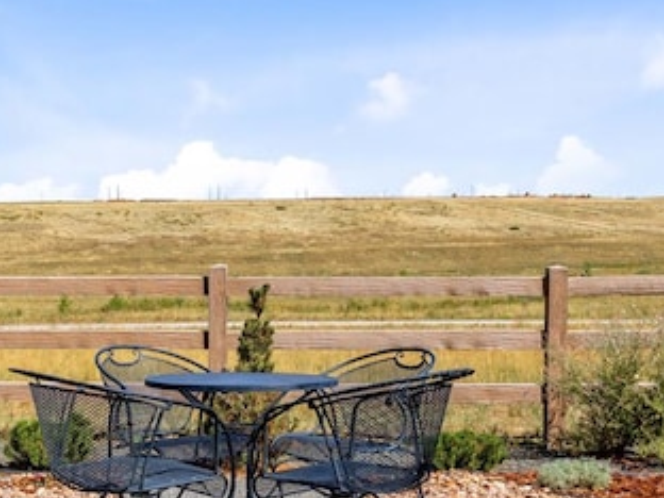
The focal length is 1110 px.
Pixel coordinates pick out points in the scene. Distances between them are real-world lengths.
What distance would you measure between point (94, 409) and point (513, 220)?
64005 mm

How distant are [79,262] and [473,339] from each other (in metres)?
47.0

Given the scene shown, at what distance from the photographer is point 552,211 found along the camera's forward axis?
71694 mm

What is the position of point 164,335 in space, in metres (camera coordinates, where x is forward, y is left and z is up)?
(8.79, 1.34, -0.69)

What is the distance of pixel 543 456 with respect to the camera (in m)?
8.79

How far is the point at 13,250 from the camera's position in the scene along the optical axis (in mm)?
59718

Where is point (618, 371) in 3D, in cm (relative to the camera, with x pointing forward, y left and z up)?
(851, -214, -92)

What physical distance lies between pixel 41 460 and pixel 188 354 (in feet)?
28.6

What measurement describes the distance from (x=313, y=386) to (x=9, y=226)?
63.2 meters

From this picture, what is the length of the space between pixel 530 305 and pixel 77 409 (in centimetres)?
3029

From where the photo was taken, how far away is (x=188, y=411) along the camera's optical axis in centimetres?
652

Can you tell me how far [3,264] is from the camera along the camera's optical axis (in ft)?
178

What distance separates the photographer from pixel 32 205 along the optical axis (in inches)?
2963

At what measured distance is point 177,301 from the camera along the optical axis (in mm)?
35262

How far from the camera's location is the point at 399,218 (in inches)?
2699

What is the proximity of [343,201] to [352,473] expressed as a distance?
2813 inches

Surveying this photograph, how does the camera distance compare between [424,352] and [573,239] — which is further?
[573,239]

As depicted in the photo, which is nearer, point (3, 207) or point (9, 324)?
point (9, 324)

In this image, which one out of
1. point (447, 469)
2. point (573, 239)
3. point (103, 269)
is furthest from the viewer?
point (573, 239)

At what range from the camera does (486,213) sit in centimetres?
7036

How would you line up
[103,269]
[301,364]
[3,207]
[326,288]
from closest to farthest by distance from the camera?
1. [326,288]
2. [301,364]
3. [103,269]
4. [3,207]

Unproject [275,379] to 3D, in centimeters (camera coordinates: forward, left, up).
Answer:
(579, 30, -68)

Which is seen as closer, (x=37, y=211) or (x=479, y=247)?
(x=479, y=247)
